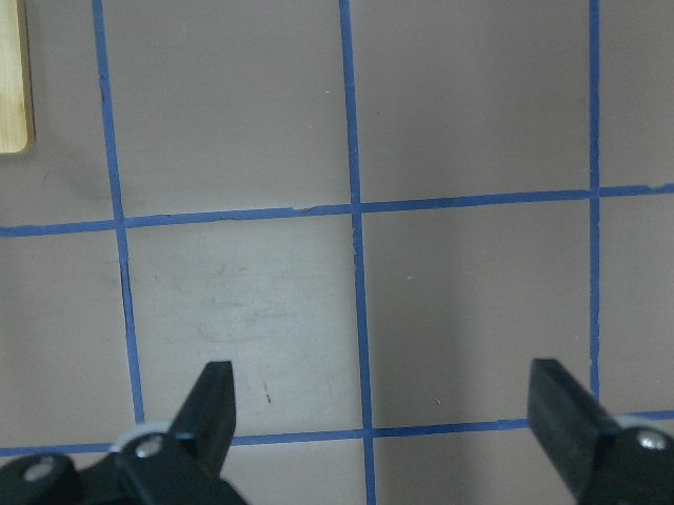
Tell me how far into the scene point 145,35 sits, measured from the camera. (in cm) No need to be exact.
48 cm
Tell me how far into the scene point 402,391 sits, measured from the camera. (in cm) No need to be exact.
52 cm
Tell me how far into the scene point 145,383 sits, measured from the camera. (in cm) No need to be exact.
52 cm
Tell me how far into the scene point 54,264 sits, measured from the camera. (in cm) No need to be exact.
50 cm
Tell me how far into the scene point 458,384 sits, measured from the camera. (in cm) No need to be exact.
52 cm
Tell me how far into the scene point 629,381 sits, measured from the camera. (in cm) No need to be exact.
51 cm
